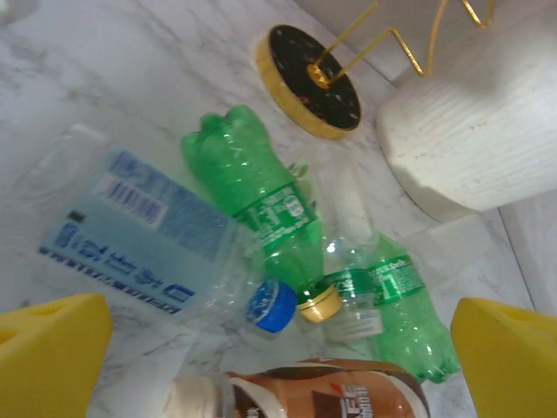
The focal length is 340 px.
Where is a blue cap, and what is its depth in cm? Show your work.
Pixel: (271, 308)
Edges: (259, 327), (285, 285)
Apparent size = √((285 − 259)² + (327 − 285)²) = 49 px
Physical size ≈ 3.0 cm
Distance from the camera = focal length × physical size ÷ apparent size = 340 × 3.0 ÷ 49 = 20.8 cm
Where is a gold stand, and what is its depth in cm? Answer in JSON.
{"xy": [308, 83], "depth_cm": 38.7}
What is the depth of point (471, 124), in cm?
39.0
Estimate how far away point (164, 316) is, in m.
0.20
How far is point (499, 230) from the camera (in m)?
0.67
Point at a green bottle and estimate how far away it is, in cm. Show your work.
Pixel: (229, 156)
Edges: (203, 117), (337, 293)
Apparent size = √((337 − 203)² + (293 − 117)²) = 221 px
Physical size ≈ 15.3 cm
Distance from the camera = focal length × physical size ÷ apparent size = 340 × 15.3 ÷ 221 = 23.5 cm
